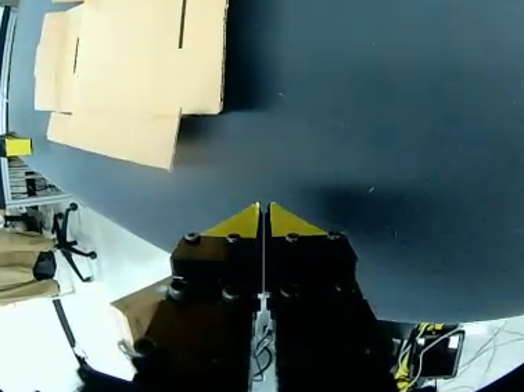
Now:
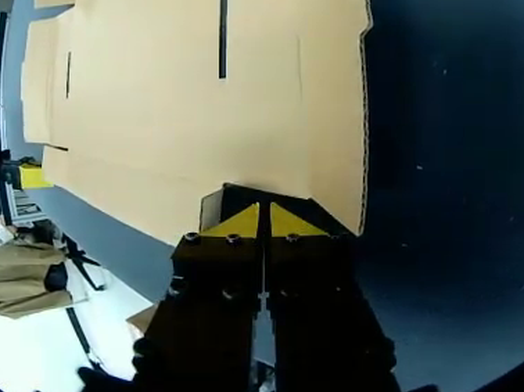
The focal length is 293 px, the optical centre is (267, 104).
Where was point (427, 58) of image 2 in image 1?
[288, 30]
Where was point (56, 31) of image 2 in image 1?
[67, 21]
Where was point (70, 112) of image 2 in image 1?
[75, 85]
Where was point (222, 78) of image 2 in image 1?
[180, 48]
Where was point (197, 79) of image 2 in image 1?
[166, 51]
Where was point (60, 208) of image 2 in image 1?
[59, 166]
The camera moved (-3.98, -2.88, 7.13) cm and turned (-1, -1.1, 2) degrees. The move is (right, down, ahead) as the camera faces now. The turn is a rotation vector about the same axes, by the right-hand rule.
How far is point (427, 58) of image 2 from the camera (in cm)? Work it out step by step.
Match in image 1: (288, 30)
Lens distortion: too large to triangulate
Depth by eye ≈ 8.6 cm
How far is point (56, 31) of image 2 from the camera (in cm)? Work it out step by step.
Match in image 1: (67, 21)
Lens distortion: too large to triangulate
Depth by eye ≈ 25.5 cm
